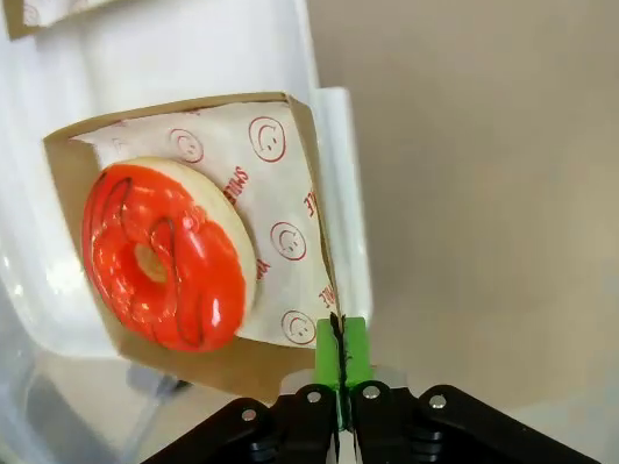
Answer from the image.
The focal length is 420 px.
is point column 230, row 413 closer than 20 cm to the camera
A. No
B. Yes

B

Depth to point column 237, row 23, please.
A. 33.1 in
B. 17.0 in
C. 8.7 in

C

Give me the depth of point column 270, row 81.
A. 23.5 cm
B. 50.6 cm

A

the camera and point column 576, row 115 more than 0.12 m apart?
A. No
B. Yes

B

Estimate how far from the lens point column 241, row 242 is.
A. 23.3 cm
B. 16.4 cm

B

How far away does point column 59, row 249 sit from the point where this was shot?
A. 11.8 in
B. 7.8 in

A

